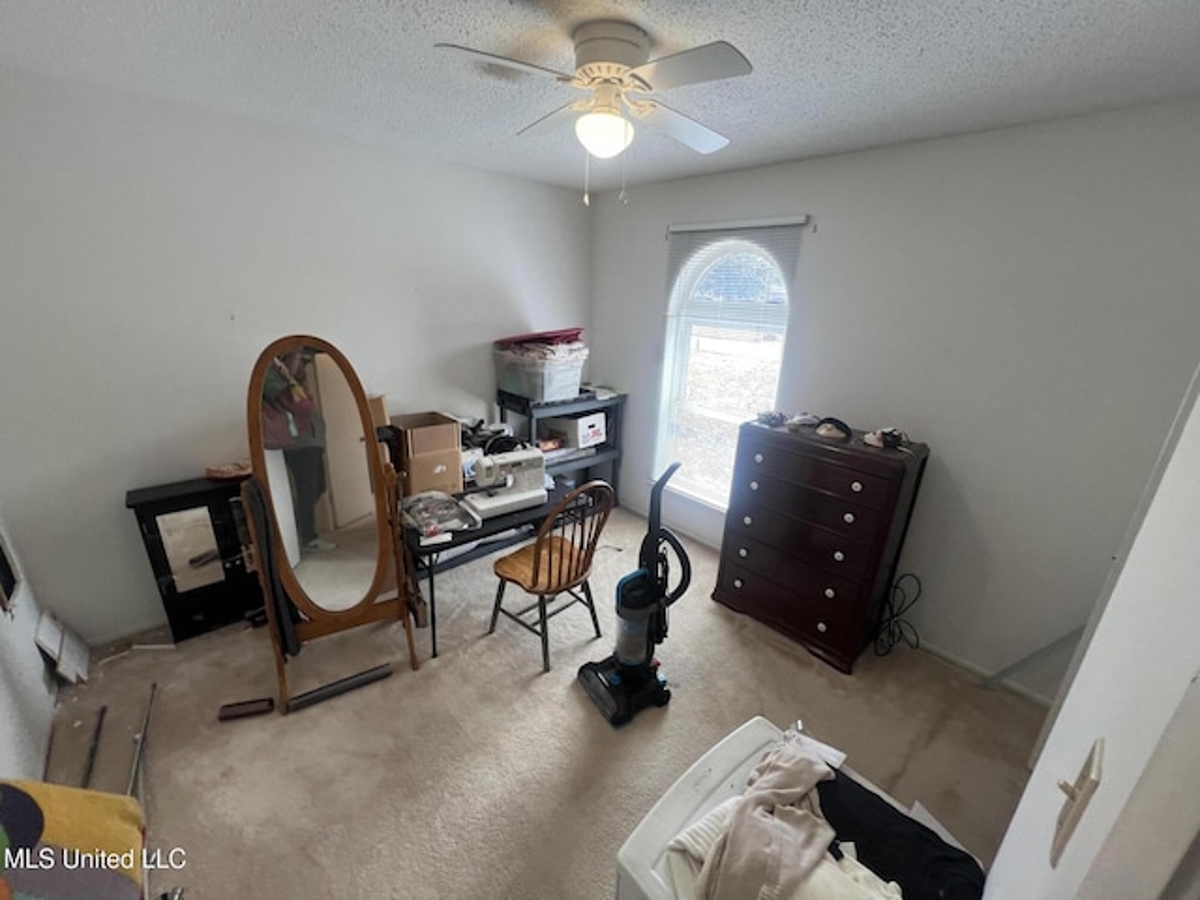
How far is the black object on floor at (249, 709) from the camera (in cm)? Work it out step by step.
Edge pixels: (217, 715), (275, 704)
Real span ≈ 22.6 cm
Span in pixels = √((275 - 217)² + (715 - 704)²) = 59 px
Focal length ≈ 470 px
Depth = focal length · real span / span in pixels = 470 · 22.6 / 59 = 180.0 cm
